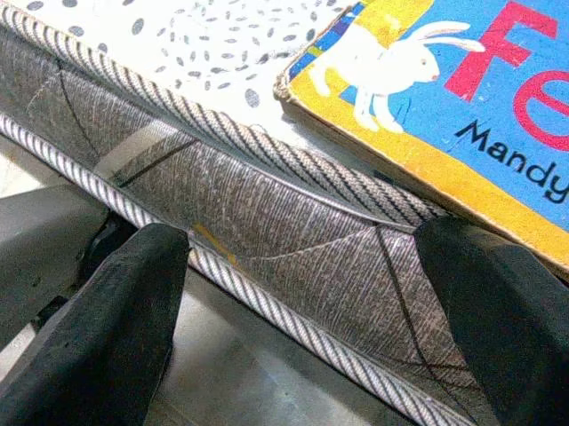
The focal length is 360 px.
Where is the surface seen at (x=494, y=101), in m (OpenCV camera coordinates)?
(0.058, -0.030, 0.101)

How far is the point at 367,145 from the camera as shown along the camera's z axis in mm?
100

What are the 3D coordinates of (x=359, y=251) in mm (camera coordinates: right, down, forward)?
(22, 13, 108)

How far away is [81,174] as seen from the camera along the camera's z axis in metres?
0.179

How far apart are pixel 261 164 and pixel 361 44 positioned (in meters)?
0.048

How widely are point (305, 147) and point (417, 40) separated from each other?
0.047m

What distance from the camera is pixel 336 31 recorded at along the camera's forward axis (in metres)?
0.115

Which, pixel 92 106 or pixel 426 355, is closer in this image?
pixel 426 355

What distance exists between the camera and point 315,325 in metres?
0.143

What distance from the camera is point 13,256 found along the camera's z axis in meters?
0.219

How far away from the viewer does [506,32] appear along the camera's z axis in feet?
0.356

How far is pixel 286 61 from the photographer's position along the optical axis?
0.397 ft

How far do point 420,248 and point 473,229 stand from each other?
1.8cm

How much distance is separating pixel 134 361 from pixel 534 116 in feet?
0.374

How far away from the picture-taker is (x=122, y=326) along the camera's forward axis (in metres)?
0.062

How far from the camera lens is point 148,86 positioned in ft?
0.407

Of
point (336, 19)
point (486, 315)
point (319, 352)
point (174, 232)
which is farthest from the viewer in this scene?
point (319, 352)

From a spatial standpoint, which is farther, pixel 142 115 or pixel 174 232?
pixel 142 115

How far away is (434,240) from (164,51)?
0.110 meters

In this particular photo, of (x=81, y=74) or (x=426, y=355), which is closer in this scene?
(x=426, y=355)

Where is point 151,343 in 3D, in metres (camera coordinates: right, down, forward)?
(-0.028, 0.028, 0.075)

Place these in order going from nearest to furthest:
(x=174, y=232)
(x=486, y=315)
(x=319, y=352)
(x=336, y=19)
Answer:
(x=486, y=315), (x=174, y=232), (x=336, y=19), (x=319, y=352)

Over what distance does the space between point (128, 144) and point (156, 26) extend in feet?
0.148
